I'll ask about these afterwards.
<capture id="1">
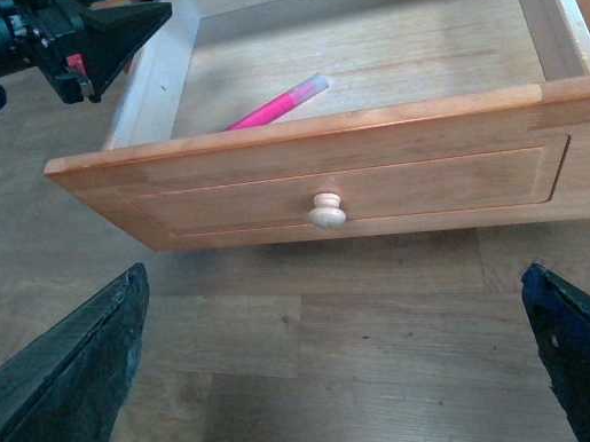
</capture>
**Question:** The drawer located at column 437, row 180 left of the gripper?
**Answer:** no

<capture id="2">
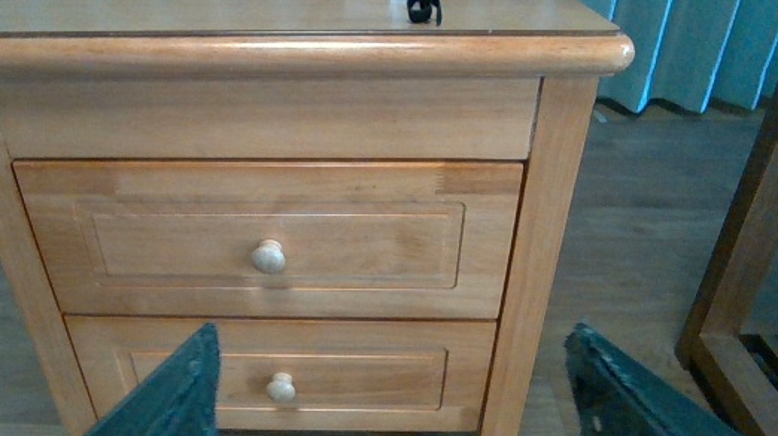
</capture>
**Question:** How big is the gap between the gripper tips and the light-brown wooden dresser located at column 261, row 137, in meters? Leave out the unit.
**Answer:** 0.336

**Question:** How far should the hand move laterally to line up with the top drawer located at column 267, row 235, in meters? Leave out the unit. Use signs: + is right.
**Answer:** -0.061

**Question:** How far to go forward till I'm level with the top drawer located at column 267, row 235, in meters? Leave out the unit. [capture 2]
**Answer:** 0.314

